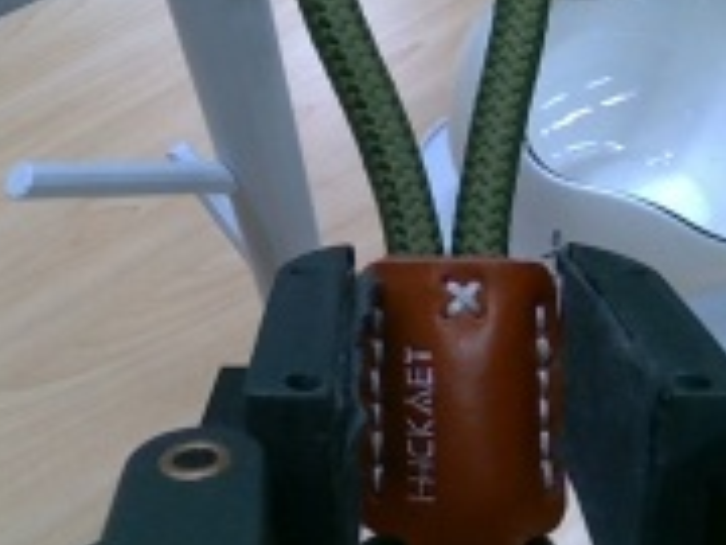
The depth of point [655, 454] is 7.5cm.
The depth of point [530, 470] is 8.5cm.
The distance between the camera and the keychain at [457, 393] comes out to 8.5cm.
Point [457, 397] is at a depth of 8.5cm.
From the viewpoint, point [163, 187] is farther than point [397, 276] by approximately 10.3cm.
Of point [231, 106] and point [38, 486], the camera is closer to point [231, 106].
